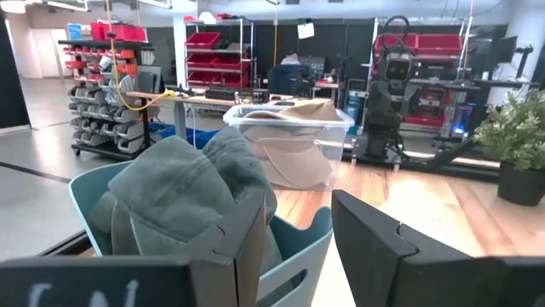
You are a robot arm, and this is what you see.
<question>From this vantage point, how far off is the spot at pixel (341,32)? (in feet) Digits only.</question>
<answer>12.2</answer>
<question>what depth is the spot at pixel (144,147) at
(in feet) Digits only.</question>
<answer>11.0</answer>
<question>If I'm looking through this camera, how far away is the spot at pixel (165,31)? (in feet) Digits only.</question>
<answer>13.3</answer>
